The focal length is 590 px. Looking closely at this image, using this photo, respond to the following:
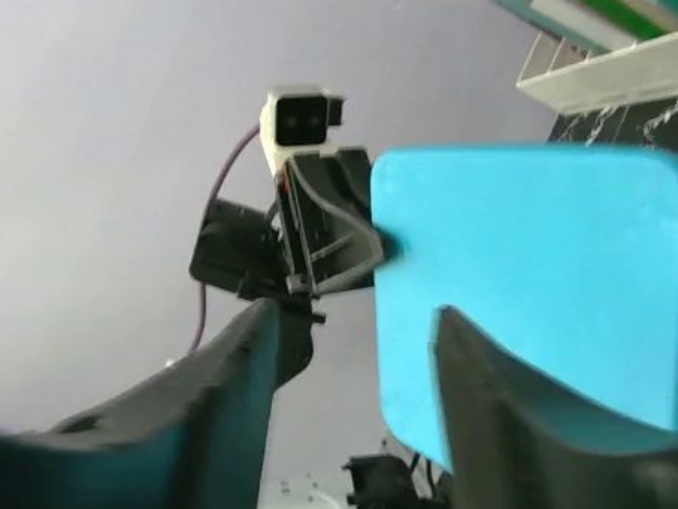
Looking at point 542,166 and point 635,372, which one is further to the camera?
point 542,166

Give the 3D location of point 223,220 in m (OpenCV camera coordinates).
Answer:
(-0.092, -0.028, 0.473)

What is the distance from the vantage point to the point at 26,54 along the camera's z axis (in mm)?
751

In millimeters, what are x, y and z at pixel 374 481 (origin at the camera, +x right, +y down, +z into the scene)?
(35, 226, 588)

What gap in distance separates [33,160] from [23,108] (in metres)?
0.068

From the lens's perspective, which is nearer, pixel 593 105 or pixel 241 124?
pixel 593 105

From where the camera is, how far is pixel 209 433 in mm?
85

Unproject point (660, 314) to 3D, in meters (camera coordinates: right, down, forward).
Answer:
(0.125, 0.023, 0.223)

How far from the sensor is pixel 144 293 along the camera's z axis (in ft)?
2.700

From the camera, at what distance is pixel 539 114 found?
0.876 metres

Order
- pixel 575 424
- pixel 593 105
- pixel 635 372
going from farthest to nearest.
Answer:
pixel 593 105 > pixel 635 372 > pixel 575 424

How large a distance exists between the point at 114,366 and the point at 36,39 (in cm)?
44.6

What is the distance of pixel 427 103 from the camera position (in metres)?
0.852

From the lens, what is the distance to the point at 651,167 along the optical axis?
0.721 feet

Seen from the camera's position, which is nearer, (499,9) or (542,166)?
(542,166)

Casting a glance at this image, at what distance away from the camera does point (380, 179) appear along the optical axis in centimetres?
34.2

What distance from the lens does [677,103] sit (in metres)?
0.601

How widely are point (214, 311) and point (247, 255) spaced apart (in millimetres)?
389

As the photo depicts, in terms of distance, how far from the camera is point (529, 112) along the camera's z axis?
88.1 cm

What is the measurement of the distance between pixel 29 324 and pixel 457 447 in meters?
0.820

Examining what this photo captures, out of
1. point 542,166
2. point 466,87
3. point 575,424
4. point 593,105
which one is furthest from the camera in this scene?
point 466,87

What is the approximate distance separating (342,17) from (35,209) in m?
0.491

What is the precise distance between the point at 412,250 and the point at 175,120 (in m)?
0.564
